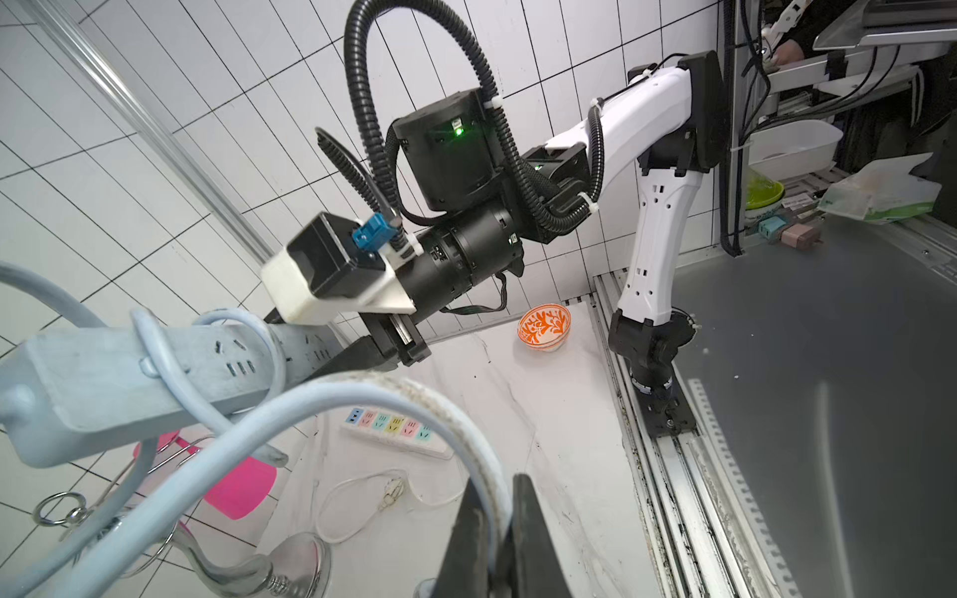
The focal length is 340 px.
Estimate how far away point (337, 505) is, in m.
0.615
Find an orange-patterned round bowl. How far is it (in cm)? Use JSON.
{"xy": [546, 322], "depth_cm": 71.6}
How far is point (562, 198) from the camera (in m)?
0.289
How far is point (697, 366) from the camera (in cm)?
56.2
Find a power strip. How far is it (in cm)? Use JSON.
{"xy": [397, 430], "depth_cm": 64.7}
